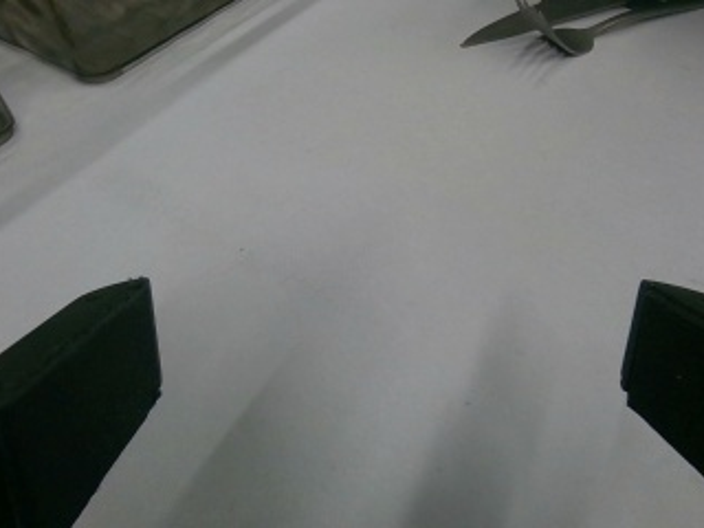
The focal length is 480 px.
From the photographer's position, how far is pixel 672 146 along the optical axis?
0.205 meters

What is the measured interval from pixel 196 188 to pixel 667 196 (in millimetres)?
178

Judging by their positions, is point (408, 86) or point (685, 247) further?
point (408, 86)

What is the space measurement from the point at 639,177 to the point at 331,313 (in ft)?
0.459

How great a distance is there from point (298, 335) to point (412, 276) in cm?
4.2

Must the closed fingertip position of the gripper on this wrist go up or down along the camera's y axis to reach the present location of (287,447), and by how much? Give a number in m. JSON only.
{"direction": "down", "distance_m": 0.038}

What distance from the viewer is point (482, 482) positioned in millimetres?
118

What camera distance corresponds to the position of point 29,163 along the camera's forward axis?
165mm

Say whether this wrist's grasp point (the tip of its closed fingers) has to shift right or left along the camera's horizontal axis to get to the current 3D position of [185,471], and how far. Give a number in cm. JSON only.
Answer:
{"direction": "left", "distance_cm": 4.8}

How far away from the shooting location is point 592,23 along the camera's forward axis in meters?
0.262

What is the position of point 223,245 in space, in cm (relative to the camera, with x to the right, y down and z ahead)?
(-4.1, -0.6, 15.3)

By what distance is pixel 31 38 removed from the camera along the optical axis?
19.0 cm

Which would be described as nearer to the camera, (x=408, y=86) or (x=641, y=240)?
(x=641, y=240)

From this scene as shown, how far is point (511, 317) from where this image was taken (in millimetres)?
147

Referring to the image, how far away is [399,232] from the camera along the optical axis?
0.534ft

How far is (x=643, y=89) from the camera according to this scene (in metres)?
0.229

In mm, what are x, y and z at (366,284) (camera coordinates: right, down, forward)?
(4, 6, 149)

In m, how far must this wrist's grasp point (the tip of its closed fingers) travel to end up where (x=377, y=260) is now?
0.042

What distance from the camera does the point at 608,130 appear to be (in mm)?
207

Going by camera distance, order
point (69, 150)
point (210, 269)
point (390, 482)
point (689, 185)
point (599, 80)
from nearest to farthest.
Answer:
point (390, 482) → point (210, 269) → point (69, 150) → point (689, 185) → point (599, 80)

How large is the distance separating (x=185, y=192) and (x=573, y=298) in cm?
13.3

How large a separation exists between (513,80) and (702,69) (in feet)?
0.355

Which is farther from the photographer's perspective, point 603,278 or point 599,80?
point 599,80

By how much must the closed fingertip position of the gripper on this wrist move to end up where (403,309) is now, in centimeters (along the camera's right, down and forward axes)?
(0.7, 0.6, 3.2)

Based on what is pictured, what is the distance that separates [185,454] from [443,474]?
0.064 metres

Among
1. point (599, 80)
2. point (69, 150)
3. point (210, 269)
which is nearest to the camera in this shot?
point (210, 269)

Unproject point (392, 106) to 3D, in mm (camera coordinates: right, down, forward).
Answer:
(17, -67, 202)
